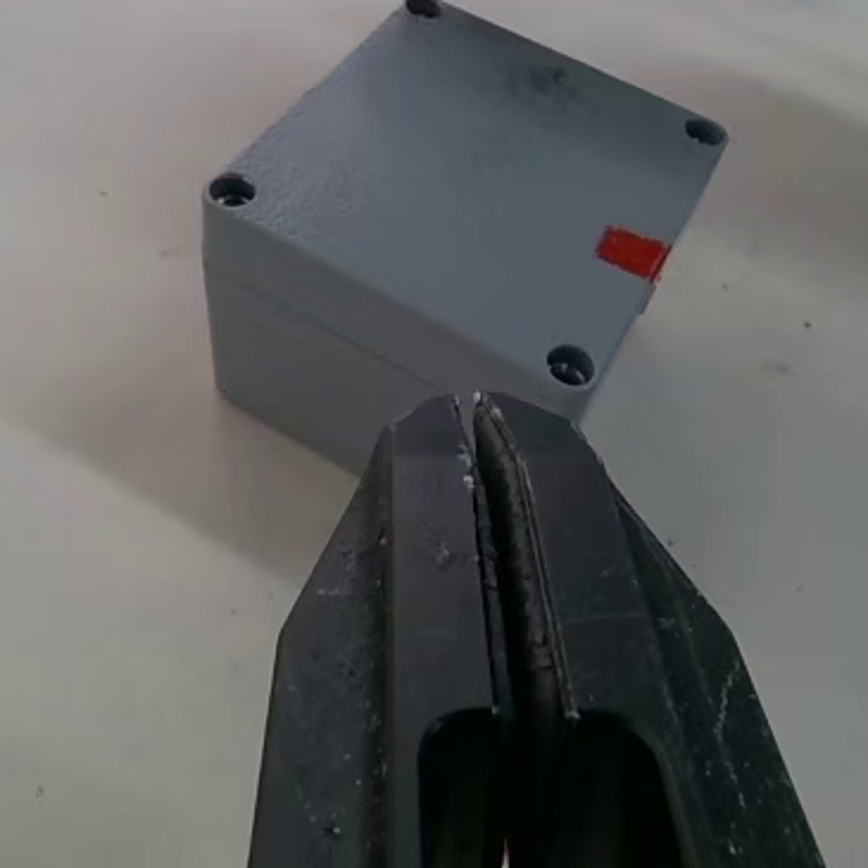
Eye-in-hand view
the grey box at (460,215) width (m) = 0.07
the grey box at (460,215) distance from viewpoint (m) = 0.16
